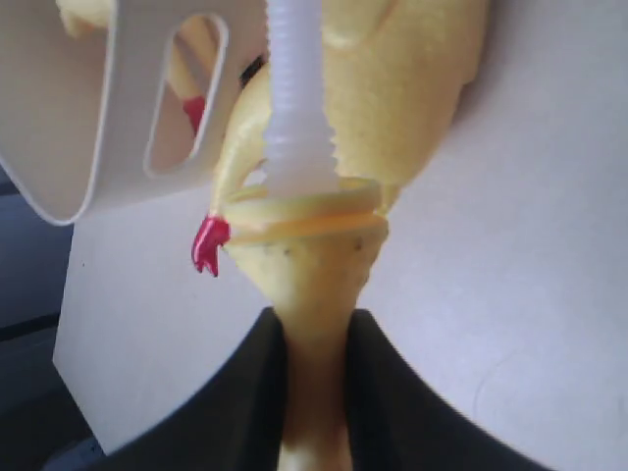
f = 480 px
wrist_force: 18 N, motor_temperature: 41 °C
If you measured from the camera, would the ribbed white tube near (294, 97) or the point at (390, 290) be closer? The ribbed white tube near (294, 97).
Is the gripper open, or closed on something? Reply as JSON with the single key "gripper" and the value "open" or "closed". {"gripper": "closed"}
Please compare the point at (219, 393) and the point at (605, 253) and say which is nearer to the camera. The point at (219, 393).
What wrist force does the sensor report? 18 N
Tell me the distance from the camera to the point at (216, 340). 425mm.
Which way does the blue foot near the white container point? The foot is red, not blue; it points downward.
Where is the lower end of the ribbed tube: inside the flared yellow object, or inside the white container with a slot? Inside the flared yellow object
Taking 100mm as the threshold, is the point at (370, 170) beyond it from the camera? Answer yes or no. Yes.
